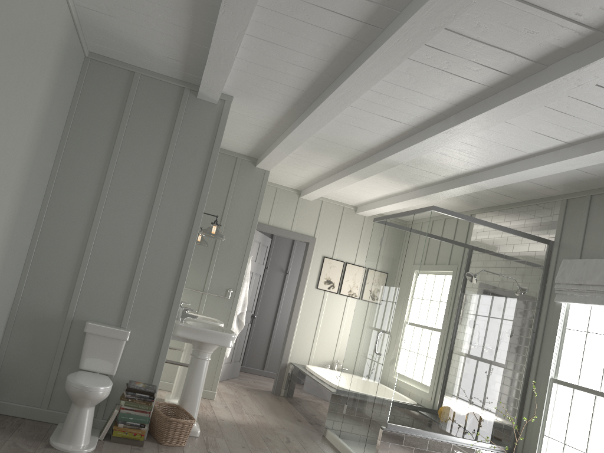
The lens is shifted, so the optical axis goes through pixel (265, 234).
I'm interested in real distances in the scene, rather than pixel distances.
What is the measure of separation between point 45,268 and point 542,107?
11.7ft

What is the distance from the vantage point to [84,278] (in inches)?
155

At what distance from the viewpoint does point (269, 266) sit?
8.44 metres

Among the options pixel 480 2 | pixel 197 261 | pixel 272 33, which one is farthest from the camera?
pixel 197 261

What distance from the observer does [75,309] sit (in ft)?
12.8

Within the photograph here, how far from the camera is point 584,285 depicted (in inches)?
164

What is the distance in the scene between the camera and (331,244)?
7.30 meters

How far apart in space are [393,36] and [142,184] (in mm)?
2255

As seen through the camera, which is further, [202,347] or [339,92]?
[202,347]

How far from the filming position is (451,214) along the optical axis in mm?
4500

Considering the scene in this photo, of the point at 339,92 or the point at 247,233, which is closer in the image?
the point at 339,92

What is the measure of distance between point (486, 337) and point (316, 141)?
2307mm

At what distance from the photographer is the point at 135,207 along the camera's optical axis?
4050 mm

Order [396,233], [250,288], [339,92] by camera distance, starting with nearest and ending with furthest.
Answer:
[339,92] < [396,233] < [250,288]

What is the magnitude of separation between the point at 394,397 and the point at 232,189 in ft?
9.51

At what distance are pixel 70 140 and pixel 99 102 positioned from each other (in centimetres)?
37

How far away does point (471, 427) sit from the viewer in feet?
14.6

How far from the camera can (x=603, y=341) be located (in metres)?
3.98

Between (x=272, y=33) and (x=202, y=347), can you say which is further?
(x=202, y=347)

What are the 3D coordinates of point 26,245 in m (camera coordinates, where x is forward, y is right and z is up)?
(3.77, -1.73, -0.08)

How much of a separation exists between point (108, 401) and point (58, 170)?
5.84ft

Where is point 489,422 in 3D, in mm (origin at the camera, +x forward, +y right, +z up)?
(4483, 1928, -1616)

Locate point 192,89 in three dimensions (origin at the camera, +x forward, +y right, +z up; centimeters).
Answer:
(418, -58, 117)
